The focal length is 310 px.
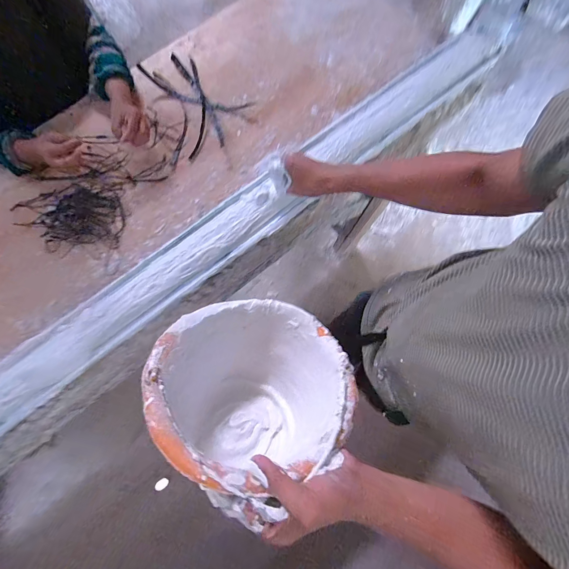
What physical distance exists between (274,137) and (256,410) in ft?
2.036

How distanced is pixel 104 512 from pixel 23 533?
28.9 cm

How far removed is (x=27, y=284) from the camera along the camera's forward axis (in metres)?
0.670

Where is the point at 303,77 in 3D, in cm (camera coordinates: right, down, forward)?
(4.8, -50.7, 75.9)

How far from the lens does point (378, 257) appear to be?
1.513m

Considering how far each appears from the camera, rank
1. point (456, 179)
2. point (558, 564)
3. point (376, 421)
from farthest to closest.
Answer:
point (376, 421)
point (456, 179)
point (558, 564)

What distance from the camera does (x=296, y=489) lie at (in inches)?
10.92

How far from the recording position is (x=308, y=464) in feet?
1.015

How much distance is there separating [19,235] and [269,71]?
69.2 centimetres

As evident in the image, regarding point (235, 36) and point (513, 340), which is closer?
point (513, 340)

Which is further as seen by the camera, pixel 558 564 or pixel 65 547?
pixel 65 547

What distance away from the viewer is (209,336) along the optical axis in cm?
46.0

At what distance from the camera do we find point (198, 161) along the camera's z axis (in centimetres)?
73.8

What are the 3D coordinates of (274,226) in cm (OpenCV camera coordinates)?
(-2.0, -12.3, 65.5)

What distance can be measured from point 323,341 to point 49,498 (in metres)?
1.663

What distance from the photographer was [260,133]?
2.491ft

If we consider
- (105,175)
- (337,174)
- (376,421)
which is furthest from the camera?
(376,421)

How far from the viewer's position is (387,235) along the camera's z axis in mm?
1475

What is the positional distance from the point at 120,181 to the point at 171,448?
2.104ft

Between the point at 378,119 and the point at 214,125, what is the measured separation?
391 mm

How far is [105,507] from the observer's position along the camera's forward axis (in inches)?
57.01

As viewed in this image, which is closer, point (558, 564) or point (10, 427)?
point (558, 564)

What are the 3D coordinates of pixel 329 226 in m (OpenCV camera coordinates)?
(0.215, -0.282, 1.493)
